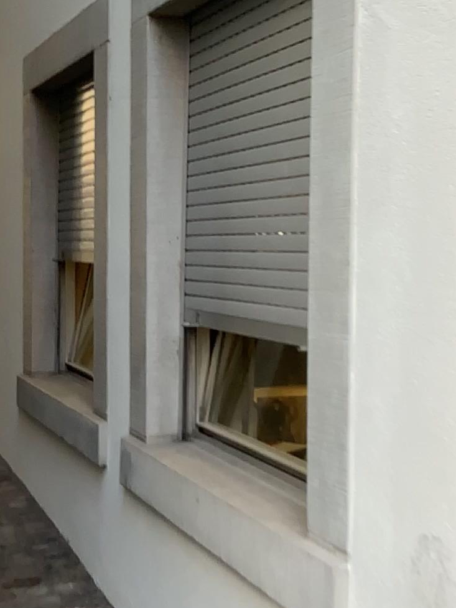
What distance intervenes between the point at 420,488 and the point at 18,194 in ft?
9.51

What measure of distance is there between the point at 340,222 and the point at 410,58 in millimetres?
317

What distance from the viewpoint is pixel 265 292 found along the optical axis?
7.42 ft

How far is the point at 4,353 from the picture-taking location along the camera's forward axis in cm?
438

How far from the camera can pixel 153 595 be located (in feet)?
8.81

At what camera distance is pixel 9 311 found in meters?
4.30

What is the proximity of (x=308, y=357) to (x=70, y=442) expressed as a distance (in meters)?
1.84

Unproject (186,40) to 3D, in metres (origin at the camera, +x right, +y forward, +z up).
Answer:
(-0.11, 2.65, 0.70)

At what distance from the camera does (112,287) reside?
296 cm

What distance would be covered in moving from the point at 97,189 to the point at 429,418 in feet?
5.98

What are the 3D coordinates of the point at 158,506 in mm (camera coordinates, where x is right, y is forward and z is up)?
(-182, 2622, -533)

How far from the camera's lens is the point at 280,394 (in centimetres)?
239

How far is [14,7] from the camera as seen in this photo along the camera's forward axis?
4205 mm

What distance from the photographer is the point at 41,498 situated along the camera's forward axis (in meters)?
3.74

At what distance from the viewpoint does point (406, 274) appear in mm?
1576

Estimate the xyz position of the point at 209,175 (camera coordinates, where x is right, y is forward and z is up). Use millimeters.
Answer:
(-45, 2520, 324)
